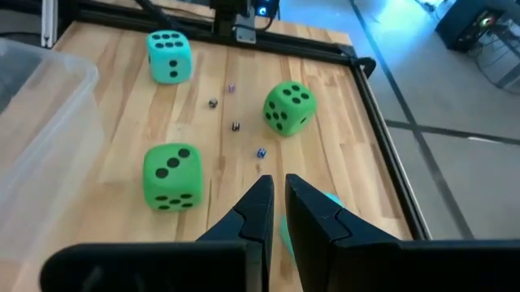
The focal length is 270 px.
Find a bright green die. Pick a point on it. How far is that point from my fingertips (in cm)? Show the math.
Where the fingertips would meet: pixel (284, 189), depth ≈ 10.9 cm
Bright green die: pixel (172, 167), depth ≈ 36.6 cm
Forward = object depth - fingertip depth = 36.6 - 10.9 = 25.7 cm
Right of the fingertips ≈ -12.9 cm
Down from the fingertips ≈ 1.3 cm
Distance = sqrt(forward^2 + right^2 + down^2) = sqrt(25.7^2 + (-12.9)^2 + 1.3^2) = 28.8 cm
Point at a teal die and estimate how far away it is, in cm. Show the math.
Location: (171, 59)
Opposite edges: (167, 30), (173, 83)
Size in the image = sqrt((173 - 167)^2 + (83 - 30)^2) = 53 px
Physical size ≈ 10.7 cm
Depth = focal length * physical size / size in the image = 270 * 10.7 / 53 = 54.5 cm
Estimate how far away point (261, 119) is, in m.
0.56
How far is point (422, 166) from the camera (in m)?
1.84
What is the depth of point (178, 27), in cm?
65.8
